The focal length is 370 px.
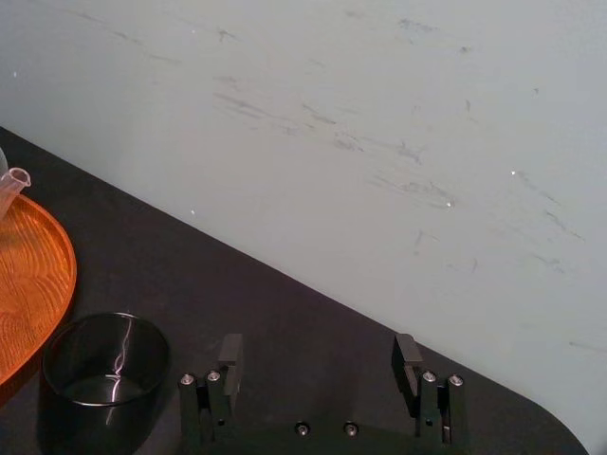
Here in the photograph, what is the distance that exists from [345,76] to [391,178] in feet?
0.355

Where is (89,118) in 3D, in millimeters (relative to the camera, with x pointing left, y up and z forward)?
(274, 145, 470)

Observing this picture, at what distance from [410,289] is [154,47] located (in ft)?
1.274

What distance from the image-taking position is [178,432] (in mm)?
243

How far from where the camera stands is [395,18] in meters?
0.324

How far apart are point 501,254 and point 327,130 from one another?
8.35 inches

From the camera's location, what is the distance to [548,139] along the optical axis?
0.319m

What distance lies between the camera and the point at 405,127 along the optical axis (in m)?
0.354

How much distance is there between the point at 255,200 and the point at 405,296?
0.201 meters

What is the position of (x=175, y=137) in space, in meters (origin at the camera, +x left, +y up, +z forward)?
(0.153, 0.113, 0.439)

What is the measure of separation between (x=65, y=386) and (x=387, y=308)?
311mm

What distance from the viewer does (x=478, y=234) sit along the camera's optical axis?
0.366m

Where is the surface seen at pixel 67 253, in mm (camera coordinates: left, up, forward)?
(211, -18, 329)

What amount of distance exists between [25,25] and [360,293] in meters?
0.521

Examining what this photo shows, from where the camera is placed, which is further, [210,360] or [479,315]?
[479,315]

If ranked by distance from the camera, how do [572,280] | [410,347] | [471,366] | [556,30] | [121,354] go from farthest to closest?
[471,366] > [572,280] > [556,30] > [121,354] > [410,347]

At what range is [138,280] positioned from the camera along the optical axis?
0.352m

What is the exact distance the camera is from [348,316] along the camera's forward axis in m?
0.418

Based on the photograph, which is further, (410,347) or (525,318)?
(525,318)

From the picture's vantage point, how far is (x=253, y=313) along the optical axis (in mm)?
368

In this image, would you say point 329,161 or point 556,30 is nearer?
point 556,30

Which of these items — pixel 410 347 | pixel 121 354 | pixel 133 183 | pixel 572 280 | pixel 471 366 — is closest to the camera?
pixel 410 347

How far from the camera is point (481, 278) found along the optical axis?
1.248 ft
